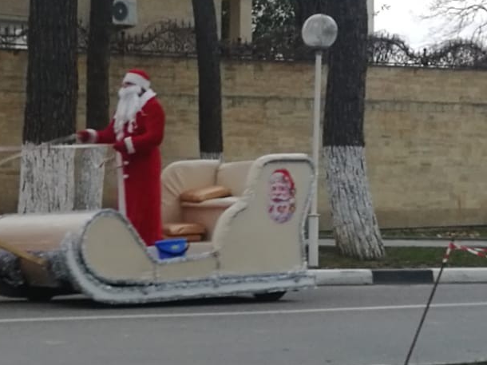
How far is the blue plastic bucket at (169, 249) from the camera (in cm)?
1442.2
